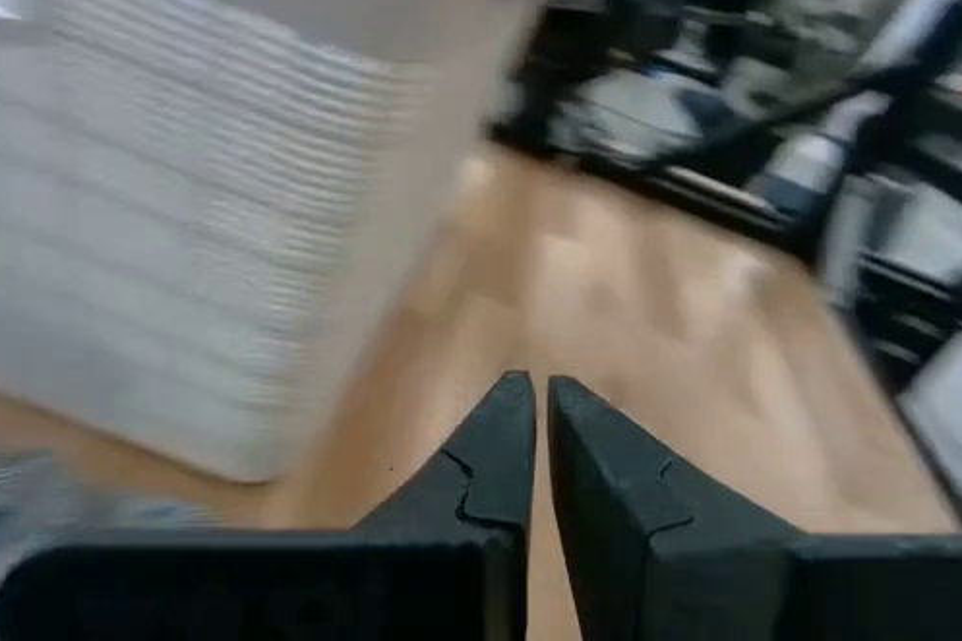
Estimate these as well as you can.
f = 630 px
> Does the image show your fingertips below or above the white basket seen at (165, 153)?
In the image, the fingertips are below the white basket seen at (165, 153).
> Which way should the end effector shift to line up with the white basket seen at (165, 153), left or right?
Going by the photo, left.
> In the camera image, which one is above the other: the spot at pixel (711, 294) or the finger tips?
In the camera image, the spot at pixel (711, 294) is above the finger tips.
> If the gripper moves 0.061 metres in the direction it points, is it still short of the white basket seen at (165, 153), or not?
yes
